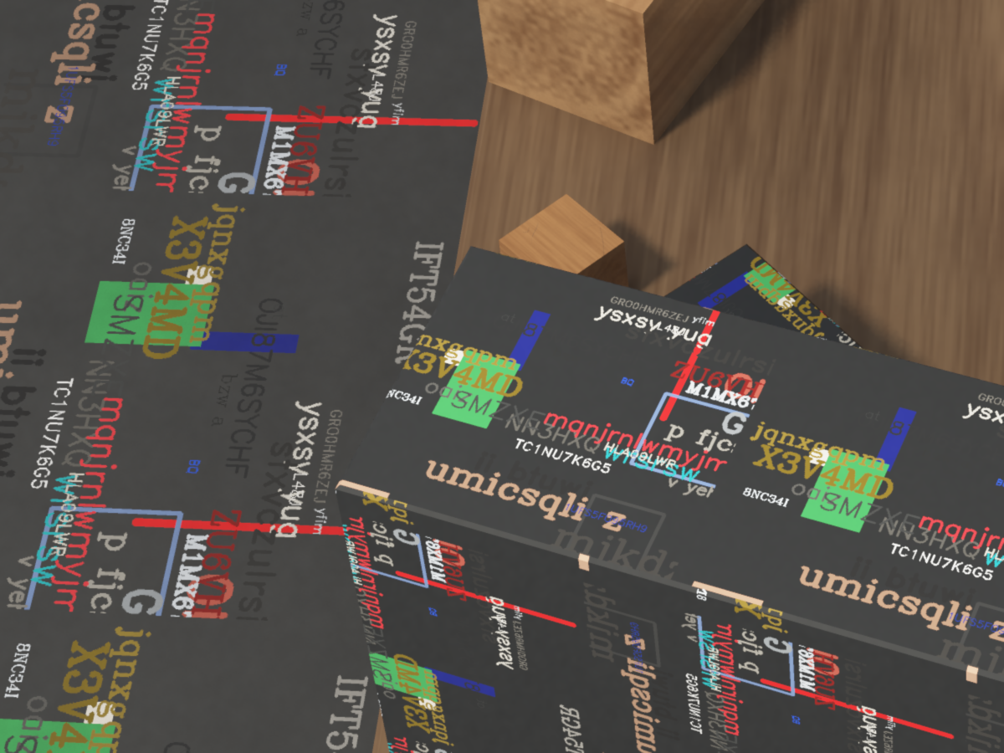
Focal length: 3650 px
The camera is separated from the surface at (545, 6) by 101.9cm.
As the crow flies, the surface at (535, 21) to the surface at (633, 82) is 3.3cm.
The surface at (8, 358) sits 210.7cm from the camera.
From the surface at (985, 389) to the surface at (8, 358) it is 146.7cm.
The depth at the surface at (799, 244) is 100.9cm.
